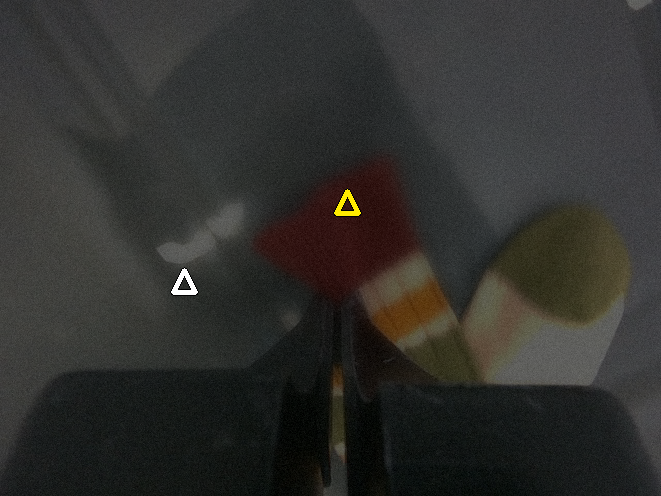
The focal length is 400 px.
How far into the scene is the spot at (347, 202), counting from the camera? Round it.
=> 14 cm
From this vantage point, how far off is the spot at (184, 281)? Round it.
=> 16 cm
